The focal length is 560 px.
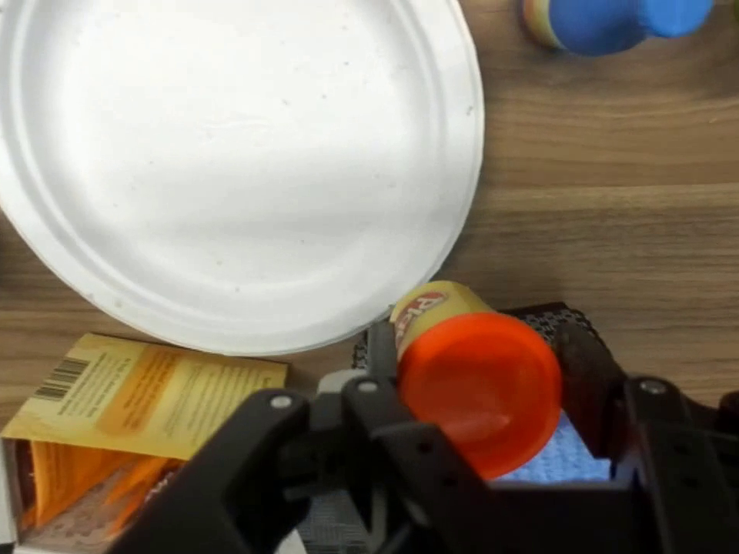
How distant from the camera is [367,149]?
261 millimetres

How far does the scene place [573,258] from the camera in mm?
284

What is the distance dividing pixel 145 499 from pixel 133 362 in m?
0.067

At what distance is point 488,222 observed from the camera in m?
0.277

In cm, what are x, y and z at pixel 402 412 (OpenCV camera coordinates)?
(0.7, 2.7, 11.3)

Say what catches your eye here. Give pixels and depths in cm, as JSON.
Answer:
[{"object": "orange lid", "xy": [483, 395], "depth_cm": 15.9}]

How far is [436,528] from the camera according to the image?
77mm

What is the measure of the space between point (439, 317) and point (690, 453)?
83 millimetres

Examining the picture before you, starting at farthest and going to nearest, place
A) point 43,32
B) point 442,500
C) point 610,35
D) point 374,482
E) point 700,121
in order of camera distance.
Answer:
point 700,121
point 43,32
point 610,35
point 374,482
point 442,500

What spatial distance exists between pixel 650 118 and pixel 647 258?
70 mm

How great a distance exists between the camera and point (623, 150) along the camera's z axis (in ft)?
0.856

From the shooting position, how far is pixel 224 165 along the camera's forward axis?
26.5 cm

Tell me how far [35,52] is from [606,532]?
26.6 centimetres

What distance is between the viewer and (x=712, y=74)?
24.6 centimetres

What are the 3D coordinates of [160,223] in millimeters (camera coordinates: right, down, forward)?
(-102, -26, 277)

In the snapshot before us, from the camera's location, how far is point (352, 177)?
267mm

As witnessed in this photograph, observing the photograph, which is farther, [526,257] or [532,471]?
[526,257]

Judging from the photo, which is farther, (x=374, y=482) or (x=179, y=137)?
(x=179, y=137)
